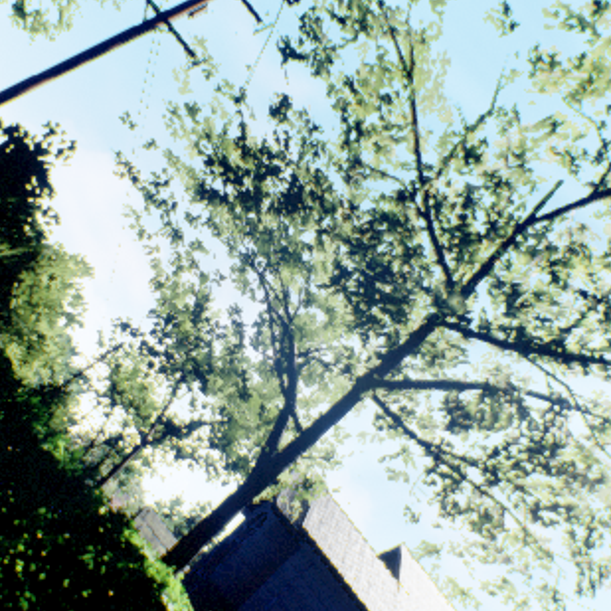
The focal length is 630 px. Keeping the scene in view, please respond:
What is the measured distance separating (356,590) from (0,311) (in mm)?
14986

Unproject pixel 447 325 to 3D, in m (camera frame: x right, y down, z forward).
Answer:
(2.72, 0.42, 12.54)

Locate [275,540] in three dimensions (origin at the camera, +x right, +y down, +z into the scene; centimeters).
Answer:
(-111, 837, 2205)

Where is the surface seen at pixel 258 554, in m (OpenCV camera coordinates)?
(-1.71, 8.75, 21.71)

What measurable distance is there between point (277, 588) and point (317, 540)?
2.07 m

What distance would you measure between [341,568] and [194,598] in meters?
5.16

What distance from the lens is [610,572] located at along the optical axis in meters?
15.4

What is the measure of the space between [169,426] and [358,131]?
34.7 metres

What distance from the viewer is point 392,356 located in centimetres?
1306

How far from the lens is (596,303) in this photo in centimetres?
1119

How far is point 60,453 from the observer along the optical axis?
37.0 feet

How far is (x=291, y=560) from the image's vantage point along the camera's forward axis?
21523mm

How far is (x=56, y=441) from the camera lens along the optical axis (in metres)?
11.3

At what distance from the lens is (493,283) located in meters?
12.0

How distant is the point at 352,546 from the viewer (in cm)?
2395

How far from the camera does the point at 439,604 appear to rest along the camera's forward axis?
27.3m
